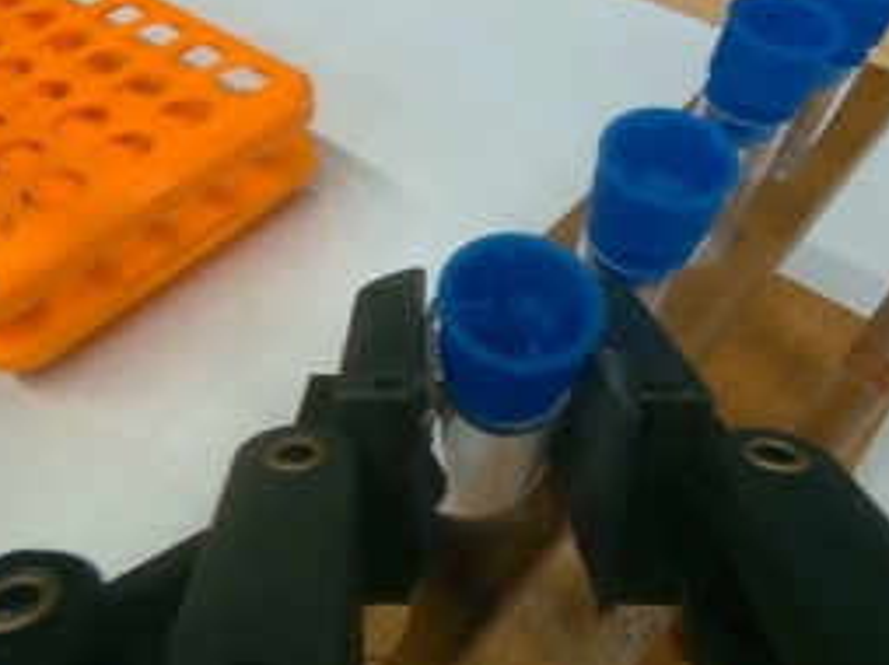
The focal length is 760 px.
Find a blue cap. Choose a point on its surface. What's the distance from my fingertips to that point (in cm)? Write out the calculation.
Where the fingertips would meet: pixel (475, 341), depth ≈ 11.2 cm
Blue cap: pixel (523, 306), depth ≈ 8.6 cm
Forward = object depth − fingertip depth = 8.6 − 11.2 = -2.6 cm
Right of the fingertips ≈ 0.3 cm
Down from the fingertips ≈ -0.5 cm
Straight-line distance = √(forward² + right² + down²) = √((-2.6)² + 0.3² + (-0.5)²) = 2.7 cm
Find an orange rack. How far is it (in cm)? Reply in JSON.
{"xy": [131, 117], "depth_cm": 22.9}
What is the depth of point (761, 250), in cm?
13.4
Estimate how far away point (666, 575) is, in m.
0.077
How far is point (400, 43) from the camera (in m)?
0.342
